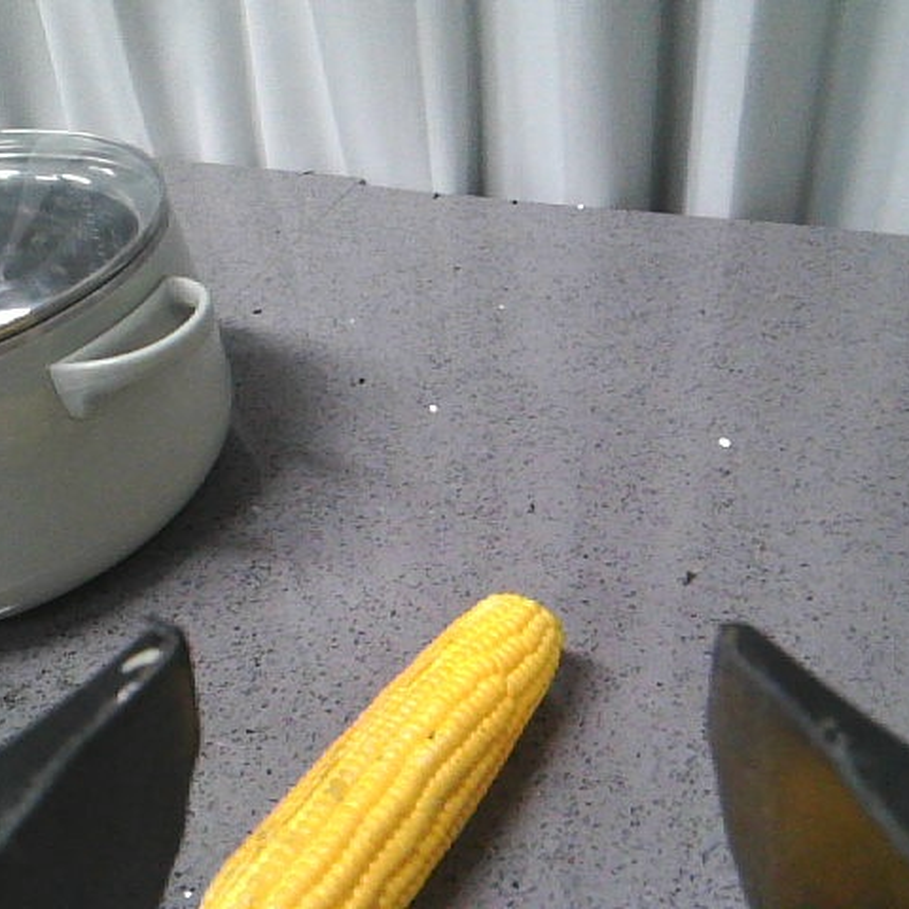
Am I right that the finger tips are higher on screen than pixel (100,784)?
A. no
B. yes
B
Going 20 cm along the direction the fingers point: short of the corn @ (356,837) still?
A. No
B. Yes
A
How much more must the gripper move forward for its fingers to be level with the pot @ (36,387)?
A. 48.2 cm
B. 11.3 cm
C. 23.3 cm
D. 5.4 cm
C
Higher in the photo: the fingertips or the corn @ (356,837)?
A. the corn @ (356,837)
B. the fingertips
B
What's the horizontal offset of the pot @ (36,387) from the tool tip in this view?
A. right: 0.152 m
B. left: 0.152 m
B
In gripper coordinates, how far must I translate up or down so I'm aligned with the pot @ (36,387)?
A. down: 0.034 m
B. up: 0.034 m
A
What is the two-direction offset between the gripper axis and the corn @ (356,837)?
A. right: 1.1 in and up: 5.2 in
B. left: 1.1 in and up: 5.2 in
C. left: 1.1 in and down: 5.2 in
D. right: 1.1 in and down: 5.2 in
C
